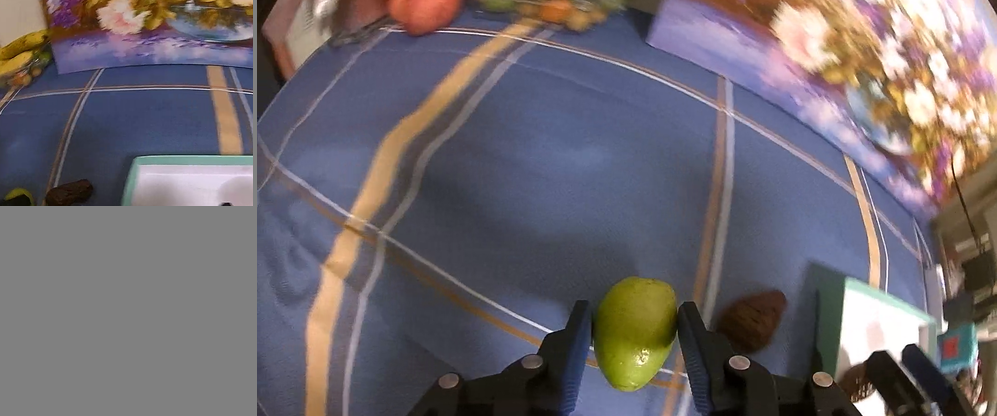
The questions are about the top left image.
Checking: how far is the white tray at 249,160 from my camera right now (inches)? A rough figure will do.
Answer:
6 in.
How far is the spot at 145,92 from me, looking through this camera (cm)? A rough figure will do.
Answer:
30 cm.
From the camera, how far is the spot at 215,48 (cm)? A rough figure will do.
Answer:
31 cm.
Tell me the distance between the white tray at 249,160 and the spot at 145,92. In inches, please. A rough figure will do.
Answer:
7 in.
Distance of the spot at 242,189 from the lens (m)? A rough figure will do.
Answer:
0.16 m.
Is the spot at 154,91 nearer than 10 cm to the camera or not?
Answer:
Nope.
